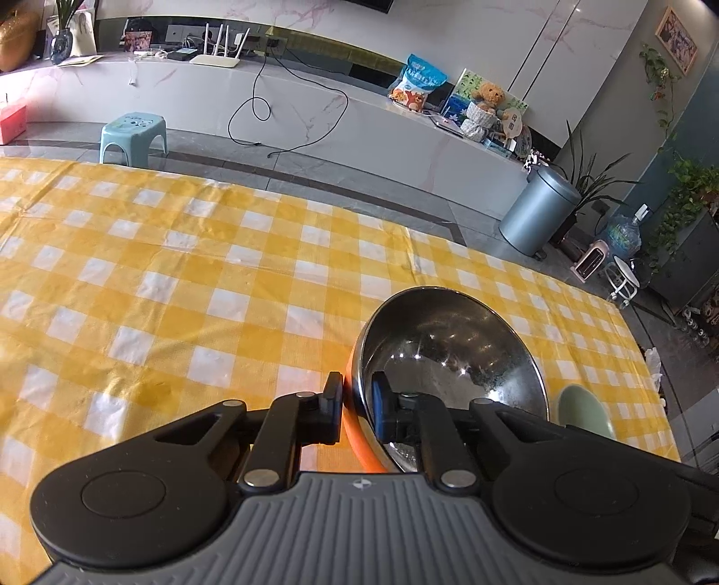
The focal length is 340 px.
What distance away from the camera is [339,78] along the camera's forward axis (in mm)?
1248

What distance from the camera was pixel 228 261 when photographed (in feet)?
0.917

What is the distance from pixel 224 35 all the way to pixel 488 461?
64.19 inches

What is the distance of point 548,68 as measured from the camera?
3.870ft

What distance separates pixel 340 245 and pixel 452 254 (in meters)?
0.155

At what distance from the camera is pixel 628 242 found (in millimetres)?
1704

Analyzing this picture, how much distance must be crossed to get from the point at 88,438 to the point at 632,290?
2.457 m

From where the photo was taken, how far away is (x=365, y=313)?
29.9cm

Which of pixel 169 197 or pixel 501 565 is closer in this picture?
pixel 501 565

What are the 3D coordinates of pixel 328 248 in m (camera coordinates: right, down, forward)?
(-0.033, -0.053, 0.337)

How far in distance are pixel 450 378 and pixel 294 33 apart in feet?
5.122

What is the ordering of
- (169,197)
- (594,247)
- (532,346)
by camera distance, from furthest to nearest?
(594,247) → (532,346) → (169,197)

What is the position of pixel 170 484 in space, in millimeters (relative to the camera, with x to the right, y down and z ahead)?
(-38, 36, 52)

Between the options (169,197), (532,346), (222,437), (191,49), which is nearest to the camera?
(222,437)

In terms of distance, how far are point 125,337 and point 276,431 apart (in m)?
0.191

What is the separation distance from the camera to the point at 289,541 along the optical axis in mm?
43

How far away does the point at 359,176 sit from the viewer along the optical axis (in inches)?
53.32

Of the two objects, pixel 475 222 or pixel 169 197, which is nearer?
pixel 169 197

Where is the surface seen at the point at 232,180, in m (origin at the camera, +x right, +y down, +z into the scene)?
(-0.441, -0.414, 1.042)

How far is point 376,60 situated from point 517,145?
810 millimetres

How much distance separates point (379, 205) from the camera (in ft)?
4.127

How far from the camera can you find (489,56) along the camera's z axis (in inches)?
46.25

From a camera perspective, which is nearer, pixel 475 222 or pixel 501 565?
pixel 501 565
